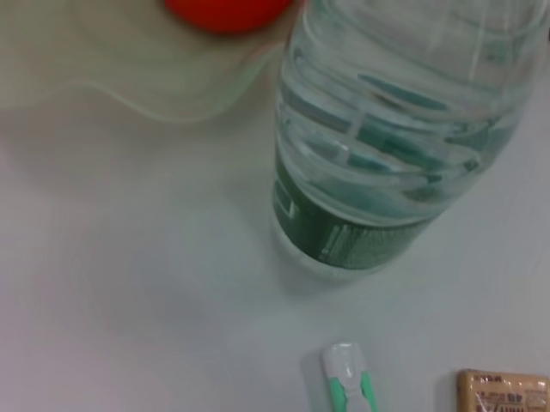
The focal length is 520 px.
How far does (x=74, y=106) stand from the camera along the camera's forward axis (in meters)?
0.249

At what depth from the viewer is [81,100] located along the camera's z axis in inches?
9.82

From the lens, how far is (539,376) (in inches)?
8.07

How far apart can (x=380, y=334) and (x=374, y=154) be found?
11.9cm

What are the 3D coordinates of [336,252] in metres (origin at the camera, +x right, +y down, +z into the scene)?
(0.023, 0.015, 0.179)

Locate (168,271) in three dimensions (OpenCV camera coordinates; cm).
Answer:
(-4.3, 2.7, 22.4)

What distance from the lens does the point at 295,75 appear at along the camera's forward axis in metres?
0.121

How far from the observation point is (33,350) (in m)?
0.213

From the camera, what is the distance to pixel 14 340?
0.214 metres

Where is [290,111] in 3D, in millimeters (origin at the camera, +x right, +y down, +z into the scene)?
(5, -24, 128)

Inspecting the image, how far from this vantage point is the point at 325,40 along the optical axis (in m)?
0.111

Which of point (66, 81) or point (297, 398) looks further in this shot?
point (66, 81)

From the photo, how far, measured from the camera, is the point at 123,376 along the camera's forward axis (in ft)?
0.689

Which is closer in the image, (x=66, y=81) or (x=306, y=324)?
(x=306, y=324)

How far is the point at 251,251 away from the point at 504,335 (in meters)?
0.109

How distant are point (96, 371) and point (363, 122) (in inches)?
6.13

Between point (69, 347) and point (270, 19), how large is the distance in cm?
17.1

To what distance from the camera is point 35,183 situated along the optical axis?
237 millimetres

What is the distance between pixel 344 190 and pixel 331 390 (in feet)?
0.347

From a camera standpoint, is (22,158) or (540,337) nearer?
(540,337)

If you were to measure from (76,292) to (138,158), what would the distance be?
65mm
